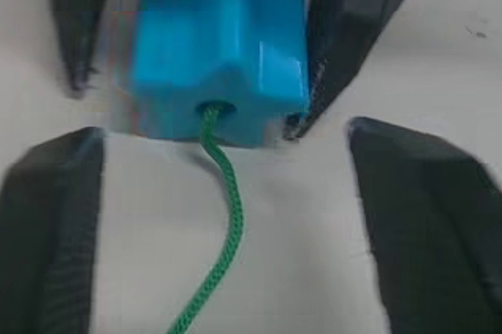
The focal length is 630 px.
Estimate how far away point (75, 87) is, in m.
0.129
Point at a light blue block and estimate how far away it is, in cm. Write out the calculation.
Location: (220, 59)
Edge pixels: (134, 31), (306, 47)
Apparent size = √((306 − 134)² + (47 − 31)²) = 173 px
Physical size ≈ 3.2 cm
Distance from the camera = focal length × physical size ÷ apparent size = 630 × 3.2 ÷ 173 = 11.7 cm
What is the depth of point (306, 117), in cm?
12.2
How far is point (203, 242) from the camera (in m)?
0.114
